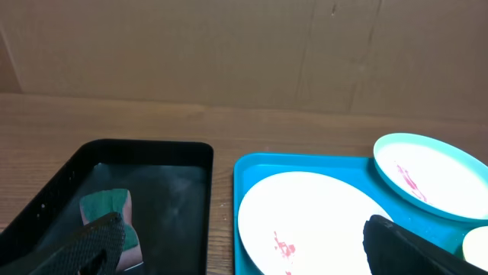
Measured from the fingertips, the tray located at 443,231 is 35 centimetres away.
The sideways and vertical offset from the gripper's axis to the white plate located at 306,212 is 8 centimetres right and 16 centimetres down.
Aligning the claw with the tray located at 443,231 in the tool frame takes 25 centimetres right and 17 centimetres down.
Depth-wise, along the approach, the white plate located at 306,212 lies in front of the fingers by 17 centimetres.
